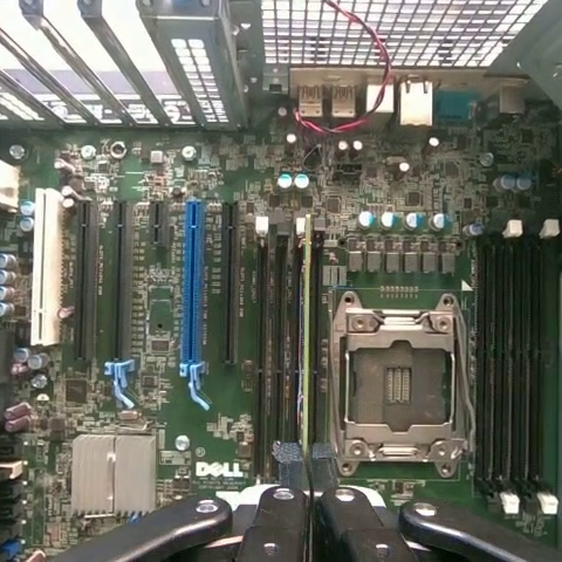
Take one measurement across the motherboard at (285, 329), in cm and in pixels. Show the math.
Physical span ≈ 30.7 cm
Edge pixels: (17, 335), (557, 324)
Apparent span = sqrt((557 - 17)^2 + (335 - 324)^2) = 540 px
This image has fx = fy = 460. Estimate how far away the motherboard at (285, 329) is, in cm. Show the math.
Depth = focal length * physical span / apparent span = 460 * 30.7 / 540 = 26.2 cm
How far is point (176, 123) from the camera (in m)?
0.258
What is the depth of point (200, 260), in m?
0.258
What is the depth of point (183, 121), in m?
0.253
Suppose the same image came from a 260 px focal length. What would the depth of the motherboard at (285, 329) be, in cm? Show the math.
Depth = focal length * physical span / apparent span = 260 * 30.7 / 540 = 14.8 cm
